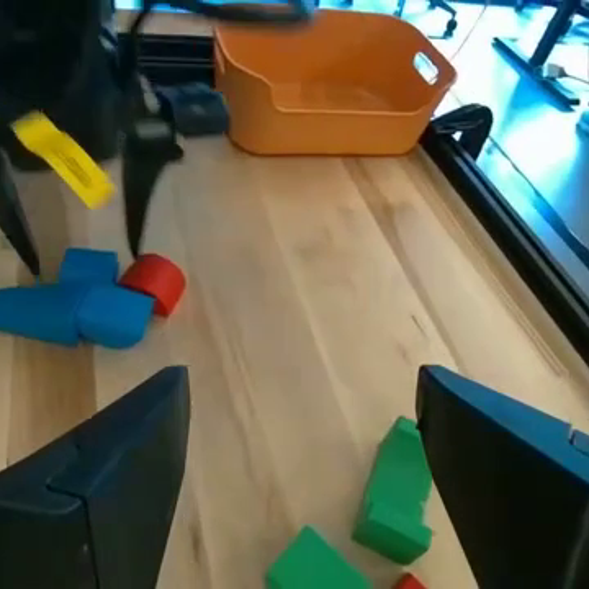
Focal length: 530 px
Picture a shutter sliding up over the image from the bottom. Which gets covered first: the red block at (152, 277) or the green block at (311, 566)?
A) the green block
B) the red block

A

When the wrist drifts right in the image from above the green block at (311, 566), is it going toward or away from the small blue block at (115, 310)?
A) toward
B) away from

B

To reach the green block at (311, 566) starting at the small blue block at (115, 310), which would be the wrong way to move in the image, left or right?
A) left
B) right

A

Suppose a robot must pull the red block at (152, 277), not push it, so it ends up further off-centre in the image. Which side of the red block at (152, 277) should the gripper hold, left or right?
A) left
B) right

A

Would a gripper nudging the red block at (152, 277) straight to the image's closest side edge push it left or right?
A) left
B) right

A

